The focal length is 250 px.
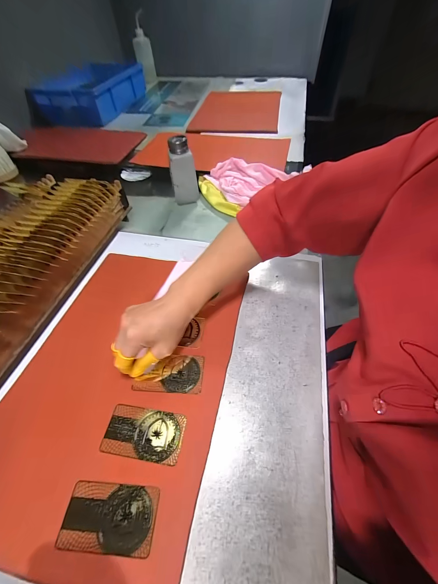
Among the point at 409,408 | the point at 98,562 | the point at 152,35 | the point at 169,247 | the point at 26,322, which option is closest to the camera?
the point at 409,408

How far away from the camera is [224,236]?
1.089 ft

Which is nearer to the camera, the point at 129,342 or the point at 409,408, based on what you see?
the point at 409,408

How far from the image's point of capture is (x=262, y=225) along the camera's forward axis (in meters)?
0.30

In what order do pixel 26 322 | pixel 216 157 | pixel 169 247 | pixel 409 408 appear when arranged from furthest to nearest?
pixel 216 157 → pixel 169 247 → pixel 26 322 → pixel 409 408

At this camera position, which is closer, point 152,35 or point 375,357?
point 375,357

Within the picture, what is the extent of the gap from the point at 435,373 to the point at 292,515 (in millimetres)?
183

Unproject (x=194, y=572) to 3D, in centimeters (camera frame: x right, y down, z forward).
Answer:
(-2.1, 24.1, 21.0)

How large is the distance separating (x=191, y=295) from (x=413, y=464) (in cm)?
24.5

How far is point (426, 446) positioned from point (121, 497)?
0.861ft

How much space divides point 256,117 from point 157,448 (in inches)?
50.59

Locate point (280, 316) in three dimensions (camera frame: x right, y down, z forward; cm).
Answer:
(9.1, 3.7, 36.8)

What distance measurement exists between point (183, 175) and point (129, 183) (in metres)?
0.22

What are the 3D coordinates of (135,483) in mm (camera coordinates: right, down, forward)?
(-83, 190, 243)

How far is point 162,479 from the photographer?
0.24 meters

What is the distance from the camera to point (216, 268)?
31.4cm

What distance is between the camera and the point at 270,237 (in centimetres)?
30.8

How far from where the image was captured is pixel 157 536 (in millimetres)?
221

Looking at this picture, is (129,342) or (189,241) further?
(189,241)

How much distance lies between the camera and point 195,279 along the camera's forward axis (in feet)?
1.05

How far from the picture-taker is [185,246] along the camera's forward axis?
47.8cm

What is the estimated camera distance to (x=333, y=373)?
1.228ft

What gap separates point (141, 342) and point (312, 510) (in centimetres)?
23.4
